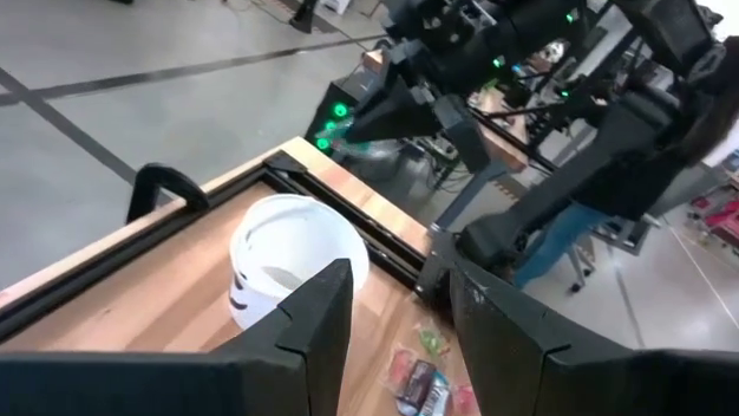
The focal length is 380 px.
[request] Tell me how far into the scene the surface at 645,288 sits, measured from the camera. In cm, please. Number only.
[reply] 342.1
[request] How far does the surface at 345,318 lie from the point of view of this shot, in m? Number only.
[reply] 0.089
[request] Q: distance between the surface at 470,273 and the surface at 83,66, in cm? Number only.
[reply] 251.2
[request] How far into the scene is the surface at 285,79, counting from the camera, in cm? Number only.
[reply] 299.6
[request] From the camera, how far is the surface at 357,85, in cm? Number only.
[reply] 211.5
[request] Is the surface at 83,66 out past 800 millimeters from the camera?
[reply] yes
